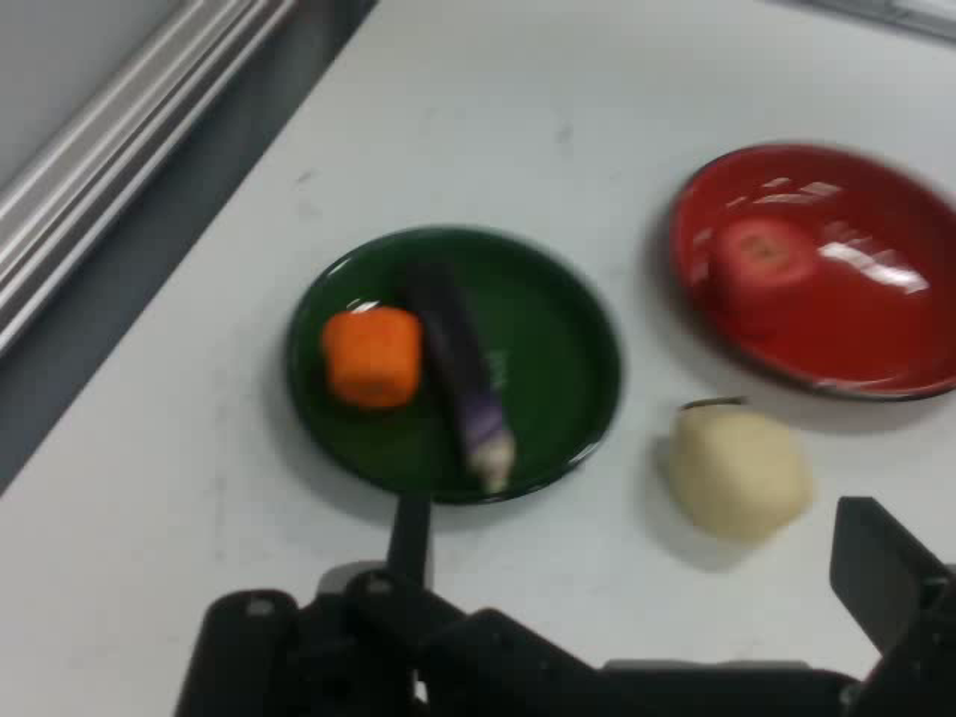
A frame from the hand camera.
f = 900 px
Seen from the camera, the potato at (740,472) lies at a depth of 517 millimeters.
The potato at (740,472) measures 82 millimeters across.
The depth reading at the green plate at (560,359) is 609 millimeters.
